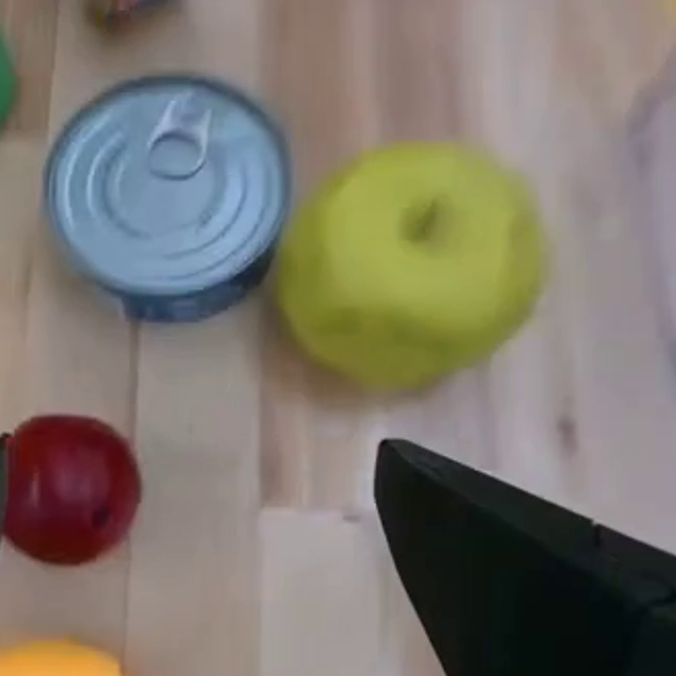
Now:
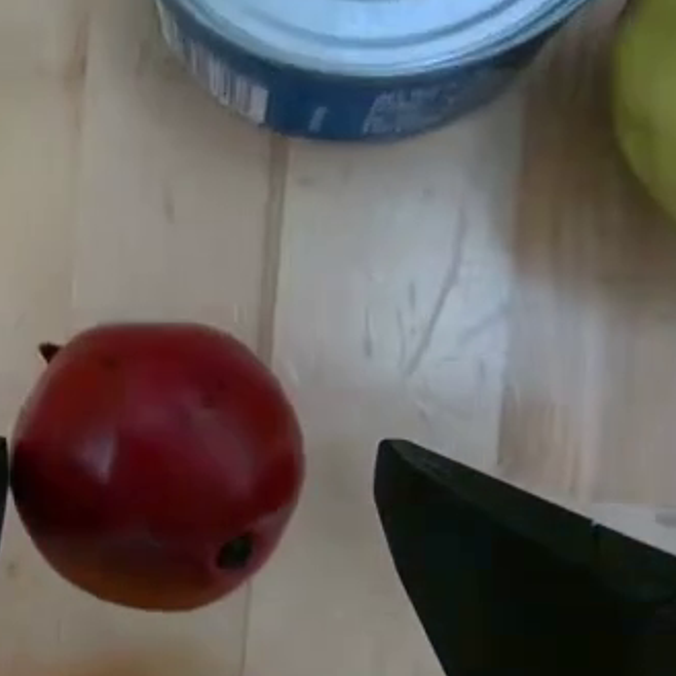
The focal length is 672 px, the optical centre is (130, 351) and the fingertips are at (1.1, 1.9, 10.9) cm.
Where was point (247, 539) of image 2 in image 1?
[107, 510]
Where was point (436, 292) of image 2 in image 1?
[222, 400]
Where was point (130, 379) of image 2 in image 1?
[49, 440]
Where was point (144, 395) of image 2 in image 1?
[56, 448]
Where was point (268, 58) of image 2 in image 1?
[119, 287]
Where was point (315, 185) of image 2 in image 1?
[155, 349]
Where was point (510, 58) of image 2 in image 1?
[237, 281]
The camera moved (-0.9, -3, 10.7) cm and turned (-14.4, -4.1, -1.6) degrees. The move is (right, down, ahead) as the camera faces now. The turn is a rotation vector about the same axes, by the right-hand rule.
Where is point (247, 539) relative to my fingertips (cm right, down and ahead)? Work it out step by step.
In image 1: (107, 510)
Lens distortion: small
Without the rotation = (107, 510) rotated by (14.4, 4.1, 1.6) degrees = (153, 338)
Shift in y = 338 - 539 = -201 px
Pixels from centre = 338 - 351 = -13 px
Depth = (focal length * move down - pixels from centre * move ahead) / shift = (672 * (-3) - (-13) * 10.7) / (-201) = (-2016 - (-139.1)) / (-201) = -1876.9 / (-201) = 9.3 cm
Right of the camera = (x - centre x) * depth / focal length = (247 - 130) * 9.3 / 672 = 1.6 cm
Down from the camera = (y - centre y) * depth / focal length = (539 - 351) * 9.3 / 672 = 2.6 cm
From the fingertips = (right, down, depth) - fingertips = (1.6, 2.6, 9.3) - (1.1, 1.9, 10.9) = (0.5, 0.7, -1.6) cm
Between the fingers? yes
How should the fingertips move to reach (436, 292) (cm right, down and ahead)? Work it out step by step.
In image 1: (222, 400)
Lens distortion: small
Without the rotation = (222, 400) rotated by (14.4, 4.1, 1.6) degrees = (274, 233)
Shift in x = 274 - 436 = -162 px
Pixels from centre = 274 - 130 = 144 px
Depth = (focal length * move right - pixels from centre * move ahead) / shift = (672 * (-0.9) - 144 * 10.7) / (-162) = (-604.8 - 1540.8) / (-162) = -2145.6 / (-162) = 13.2 cm
Right of the camera = (x - centre x) * depth / focal length = (436 - 130) * 13.2 / 672 = 6.0 cm
Down from the camera = (y - centre y) * depth / focal length = (292 - 351) * 13.2 / 672 = -1.2 cm
From the fingertips = (right, down, depth) - fingertips = (6.0, -1.2, 13.2) - (1.1, 1.9, 10.9) = (4.9, -3.1, 2.3) cm
Between the fingers? no
